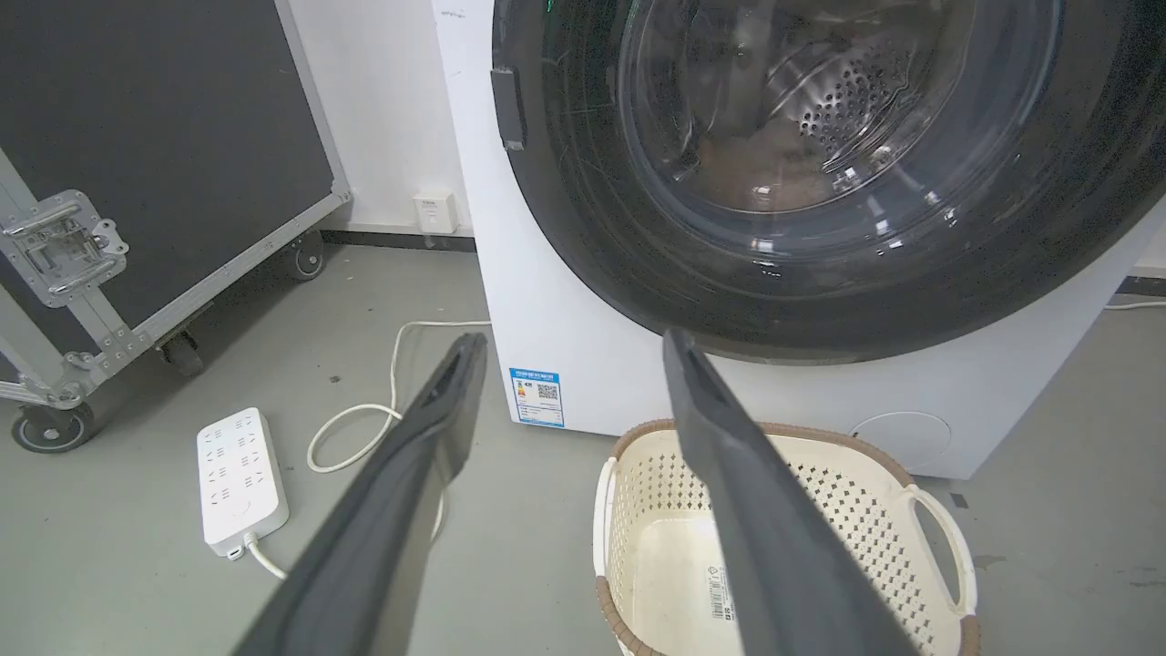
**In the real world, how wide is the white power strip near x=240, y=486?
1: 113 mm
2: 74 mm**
1

